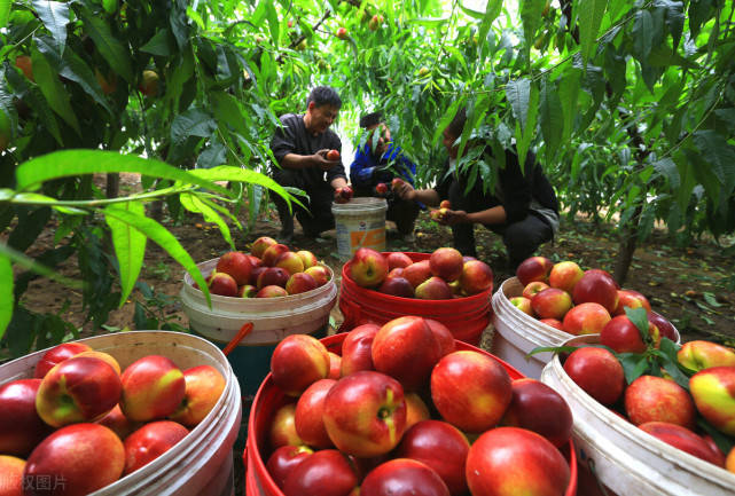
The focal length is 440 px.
Prompt: What's the depth of the red plastic bucket @ (396,307) in this frame?
Response: 79.7 centimetres

Prompt: What's the depth of the white plastic bucket @ (523,332) in this frame?
Response: 74.7 centimetres

Prompt: What's the depth of the green leaf @ (100,165) in this frame?
Response: 27.8 centimetres

Prompt: What's the depth of the person wearing blue cap in this frame?
Response: 217.4 centimetres

Prompt: What's the depth of the white bucket with fruit @ (557,309) in this frame?
Response: 79.0 centimetres

